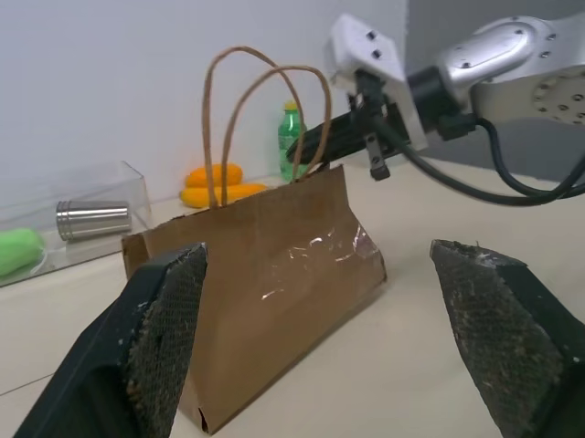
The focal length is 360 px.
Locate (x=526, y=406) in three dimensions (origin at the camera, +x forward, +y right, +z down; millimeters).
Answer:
(64, 42, 33)

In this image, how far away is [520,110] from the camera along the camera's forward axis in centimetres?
26.2

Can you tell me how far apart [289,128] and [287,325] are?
0.491 meters

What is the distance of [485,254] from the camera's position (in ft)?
0.270

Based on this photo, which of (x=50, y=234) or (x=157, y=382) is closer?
(x=157, y=382)

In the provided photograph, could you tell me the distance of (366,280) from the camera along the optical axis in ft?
1.083

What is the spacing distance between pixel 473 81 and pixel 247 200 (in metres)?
0.182

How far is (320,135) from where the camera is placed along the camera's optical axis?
1.006ft

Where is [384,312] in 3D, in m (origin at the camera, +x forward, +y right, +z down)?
(0.328, 0.084, 0.084)

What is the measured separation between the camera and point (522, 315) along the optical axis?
64mm

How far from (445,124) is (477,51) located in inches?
2.12

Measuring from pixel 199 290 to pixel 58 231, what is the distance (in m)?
0.537

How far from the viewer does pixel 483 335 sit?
7.6 cm

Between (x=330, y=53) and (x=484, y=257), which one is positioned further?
(x=330, y=53)

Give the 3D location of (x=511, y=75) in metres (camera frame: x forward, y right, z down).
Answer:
(0.248, 0.153, -0.102)

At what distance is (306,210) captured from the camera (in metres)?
0.296

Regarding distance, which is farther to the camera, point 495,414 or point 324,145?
point 324,145

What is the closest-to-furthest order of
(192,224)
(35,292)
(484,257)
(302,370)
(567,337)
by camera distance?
(567,337), (484,257), (192,224), (302,370), (35,292)

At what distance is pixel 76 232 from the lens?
1.717ft

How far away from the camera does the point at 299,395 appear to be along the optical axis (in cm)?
25.1

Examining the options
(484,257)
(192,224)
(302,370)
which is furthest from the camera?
(302,370)

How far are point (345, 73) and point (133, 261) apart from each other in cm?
17.6

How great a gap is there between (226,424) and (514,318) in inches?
8.73
